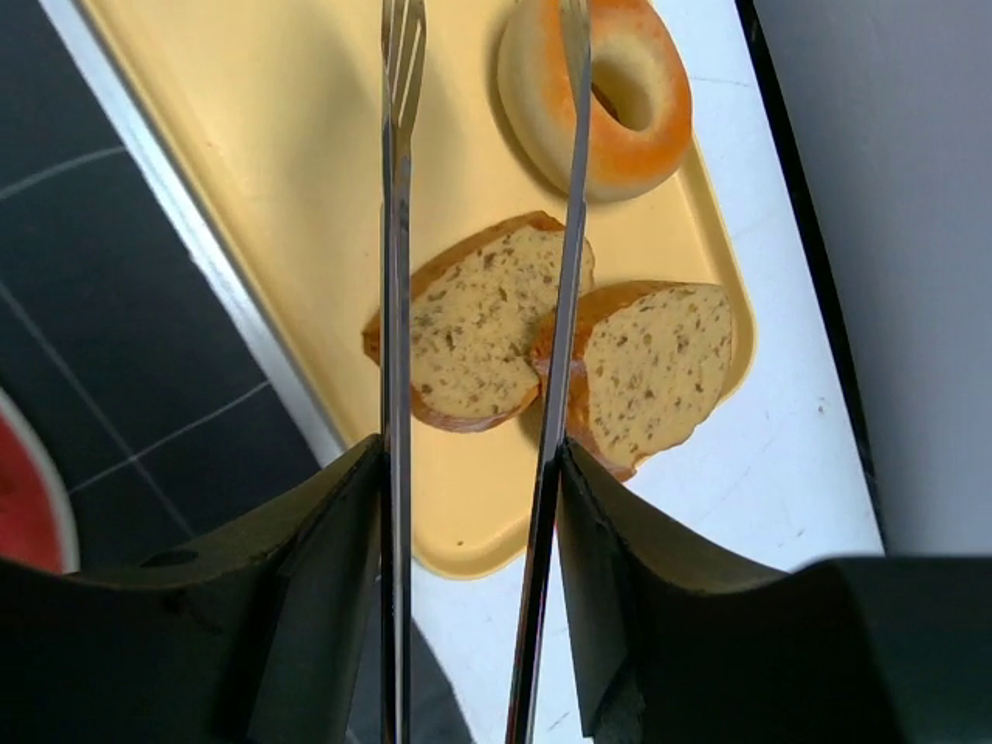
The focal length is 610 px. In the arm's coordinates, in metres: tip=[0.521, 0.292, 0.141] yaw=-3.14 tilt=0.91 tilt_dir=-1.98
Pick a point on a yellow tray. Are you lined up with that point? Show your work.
Yellow tray: at (259, 89)
Going straight down, the gripper lands at: (353, 399)
Error right in the picture ≈ -0.035 m
Error up in the picture ≈ 0.118 m
Picture right, in the arm's axes = (cos(yaw), sin(yaw)) = (cos(-3.14), sin(-3.14)) = (-1.000, -0.002)
Picture up, in the arm's axes = (-sin(yaw), cos(yaw)) = (0.002, -1.000)
Move = error right × picture right + error up × picture up = -0.035 × (-1.000, -0.002) + 0.118 × (0.002, -1.000) = (0.035, -0.118) m
Target = tip + move = (0.521, 0.292) + (0.035, -0.118) = (0.556, 0.174) m
Distance to move = √(0.035² + (-0.118)²) = 0.123 m
Lined up (within 0.02 m)? 0.123 ≥ 0.02, so no
